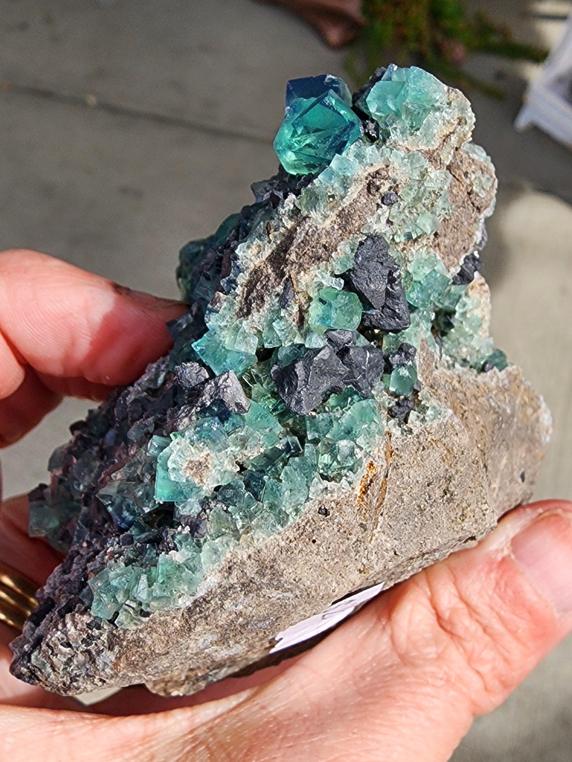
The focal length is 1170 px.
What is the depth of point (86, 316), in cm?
23.5
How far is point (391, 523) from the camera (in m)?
0.183
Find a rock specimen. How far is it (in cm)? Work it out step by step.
Location: (295, 409)
Endpoints: (75, 693), (469, 107)
Size in pixels = √((469 − 75)² + (693 − 107)²) = 706 px
Actual size ≈ 11.0 cm
Distance = focal length × actual size ÷ size in pixels = 1170 × 11.0 ÷ 706 = 18.2 cm
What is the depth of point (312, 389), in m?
0.178
